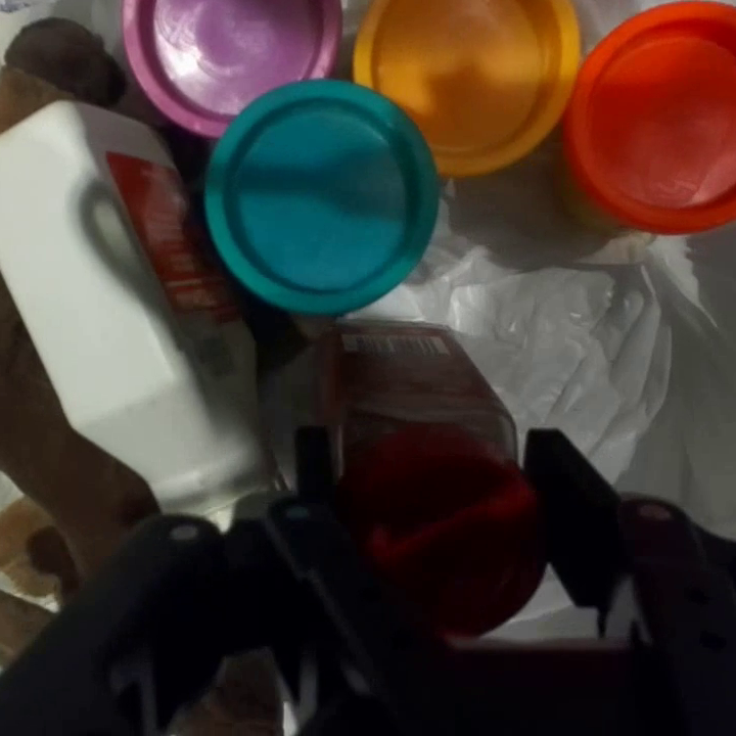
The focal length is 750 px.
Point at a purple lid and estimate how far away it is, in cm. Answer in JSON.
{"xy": [234, 50], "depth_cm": 17.6}
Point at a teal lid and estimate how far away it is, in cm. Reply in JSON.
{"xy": [320, 196], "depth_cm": 16.0}
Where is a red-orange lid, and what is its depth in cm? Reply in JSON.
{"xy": [690, 117], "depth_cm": 17.2}
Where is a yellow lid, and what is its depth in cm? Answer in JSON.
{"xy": [466, 76], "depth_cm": 17.3}
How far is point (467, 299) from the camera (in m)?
0.236
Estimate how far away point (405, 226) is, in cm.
15.9
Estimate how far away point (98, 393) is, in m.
0.165
